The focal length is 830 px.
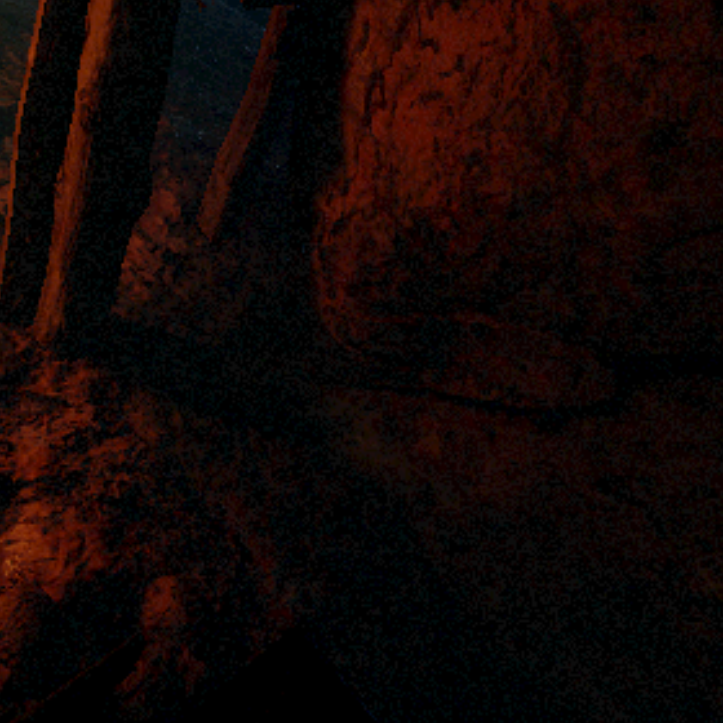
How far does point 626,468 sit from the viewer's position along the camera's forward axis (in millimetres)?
3118

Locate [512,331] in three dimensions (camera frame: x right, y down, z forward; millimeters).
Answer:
(518, -129, 3173)

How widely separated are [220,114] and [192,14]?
203 centimetres

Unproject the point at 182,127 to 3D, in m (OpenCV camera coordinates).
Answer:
(-1.29, -1.67, 5.61)

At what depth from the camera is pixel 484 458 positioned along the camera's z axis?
11.6 feet

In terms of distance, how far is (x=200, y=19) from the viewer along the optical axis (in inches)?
295

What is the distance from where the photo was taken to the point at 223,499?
3.71 metres

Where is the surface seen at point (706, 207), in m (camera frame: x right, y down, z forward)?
(0.91, -0.44, 2.42)

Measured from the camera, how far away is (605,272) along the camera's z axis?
2723 mm

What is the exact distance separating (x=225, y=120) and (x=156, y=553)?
3911 mm

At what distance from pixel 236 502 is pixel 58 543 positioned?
2.82ft

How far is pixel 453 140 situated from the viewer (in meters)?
2.63

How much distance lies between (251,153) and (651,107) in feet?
9.10

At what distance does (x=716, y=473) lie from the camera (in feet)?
9.64

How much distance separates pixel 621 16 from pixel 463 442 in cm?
187

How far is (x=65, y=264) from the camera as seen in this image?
137 inches

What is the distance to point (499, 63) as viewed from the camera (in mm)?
2420
